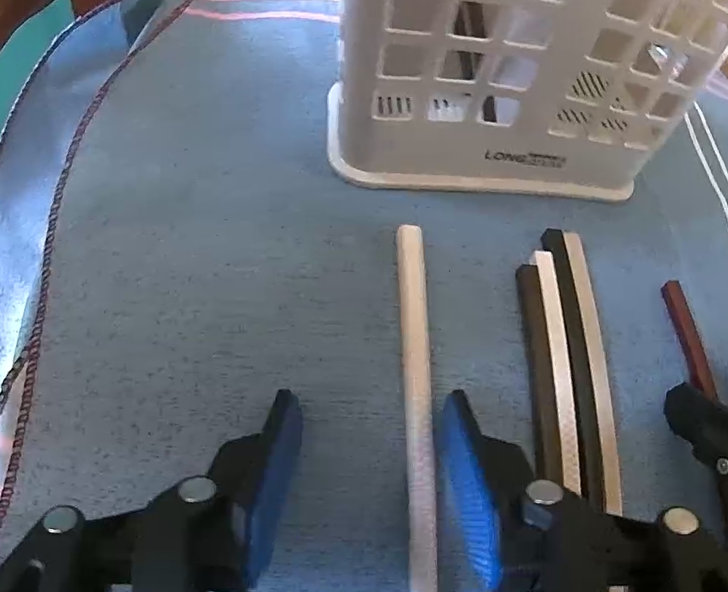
Q: From this vantage point, how far off is pixel column 249, row 575 in millimetres? A rough figure will do.
A: 67 millimetres
Q: For the log: distance between pixel column 691, row 421 and pixel column 247, row 309 in millimetres? A rough figure will do.
A: 146 millimetres
Q: how far pixel column 249, row 575 from pixel column 378, row 582
Answer in millimetres. A rough figure will do.
A: 54 millimetres
Q: How much distance separates the camera from pixel column 255, row 385 in millimetres? A rough figure will do.
A: 127 millimetres
Q: What depth does the camera see pixel column 519, row 465 at in millimetres? A rough figure will do.
A: 87 millimetres
Q: I'm trying to tell which is farther from the camera, pixel column 247, row 309 or pixel column 622, row 543.
A: pixel column 247, row 309
Q: Range to pixel column 378, row 582 in millimetres? A rough figure will do.
A: 107 millimetres
